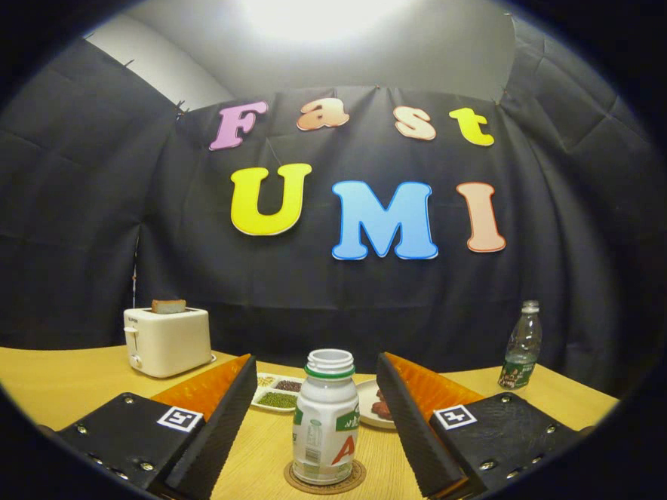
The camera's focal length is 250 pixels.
Measured from the camera, the point at <315, 239> is 73.5 centimetres away.
The depth of the white toaster at <167, 340> is 39.9 centimetres.
The point at <170, 338> appears at a camera distance of 40.8 centimetres.
The point at <259, 343> appears at a camera distance of 69.6 centimetres.
